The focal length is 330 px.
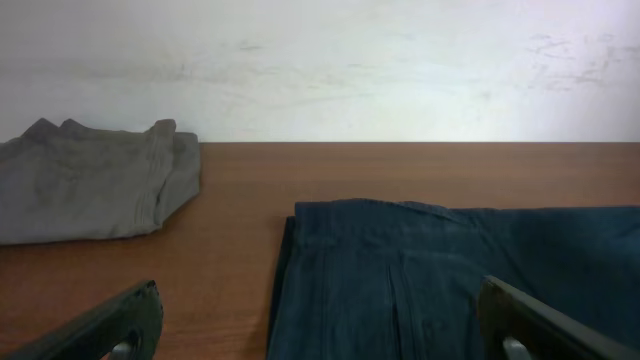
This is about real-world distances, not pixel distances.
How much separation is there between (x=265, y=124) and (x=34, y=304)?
416 mm

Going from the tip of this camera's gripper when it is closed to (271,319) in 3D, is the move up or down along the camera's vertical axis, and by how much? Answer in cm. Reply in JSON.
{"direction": "down", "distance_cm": 9.0}

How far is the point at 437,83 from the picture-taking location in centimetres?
60.6

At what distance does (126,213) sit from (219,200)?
4.50 inches

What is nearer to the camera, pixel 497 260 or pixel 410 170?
pixel 497 260

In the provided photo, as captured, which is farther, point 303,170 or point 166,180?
point 303,170

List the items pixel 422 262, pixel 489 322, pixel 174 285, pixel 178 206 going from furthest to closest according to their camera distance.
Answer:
pixel 178 206
pixel 422 262
pixel 174 285
pixel 489 322

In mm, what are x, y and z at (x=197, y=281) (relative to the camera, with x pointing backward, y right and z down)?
(-321, -122, 100)

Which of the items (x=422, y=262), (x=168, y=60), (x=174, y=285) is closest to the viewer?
(x=174, y=285)

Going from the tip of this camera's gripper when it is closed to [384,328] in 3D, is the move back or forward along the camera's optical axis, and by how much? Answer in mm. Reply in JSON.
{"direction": "forward", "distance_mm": 189}

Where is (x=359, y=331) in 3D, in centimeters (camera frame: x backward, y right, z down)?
(-28.0, 3.4, 13.0)

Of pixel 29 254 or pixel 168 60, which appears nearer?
pixel 29 254

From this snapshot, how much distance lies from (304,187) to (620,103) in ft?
2.300

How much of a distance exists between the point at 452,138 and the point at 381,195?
286mm

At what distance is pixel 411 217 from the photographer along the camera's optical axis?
41.3cm

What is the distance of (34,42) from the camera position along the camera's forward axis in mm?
500

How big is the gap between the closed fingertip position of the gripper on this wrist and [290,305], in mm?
221

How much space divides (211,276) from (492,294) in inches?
11.63

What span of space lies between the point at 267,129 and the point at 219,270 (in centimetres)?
33.6

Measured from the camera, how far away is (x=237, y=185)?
48.4 centimetres

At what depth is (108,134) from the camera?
516 mm

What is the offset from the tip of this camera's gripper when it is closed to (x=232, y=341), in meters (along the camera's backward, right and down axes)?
(-0.173, -0.072, 0.099)

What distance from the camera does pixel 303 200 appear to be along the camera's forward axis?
0.457 metres

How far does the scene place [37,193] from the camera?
0.394m

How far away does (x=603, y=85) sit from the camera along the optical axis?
64.8cm

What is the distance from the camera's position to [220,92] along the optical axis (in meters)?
0.570

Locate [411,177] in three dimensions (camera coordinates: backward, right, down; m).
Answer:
(-0.534, 0.149, -0.006)
